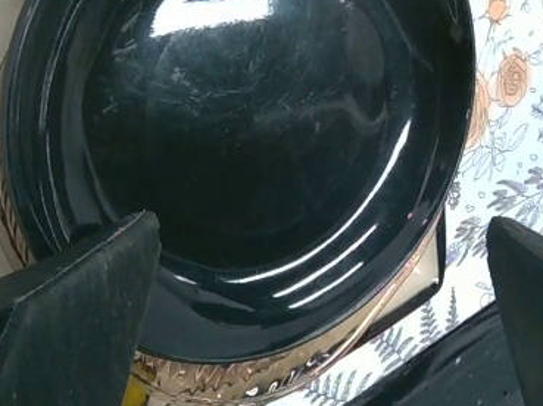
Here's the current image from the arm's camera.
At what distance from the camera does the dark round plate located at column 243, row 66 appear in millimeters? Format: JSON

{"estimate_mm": 167}

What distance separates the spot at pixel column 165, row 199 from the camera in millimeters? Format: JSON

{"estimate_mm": 166}

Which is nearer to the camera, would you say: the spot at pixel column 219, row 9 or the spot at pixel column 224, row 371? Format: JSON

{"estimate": "spot at pixel column 219, row 9"}

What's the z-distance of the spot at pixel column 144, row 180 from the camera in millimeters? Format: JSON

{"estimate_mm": 161}

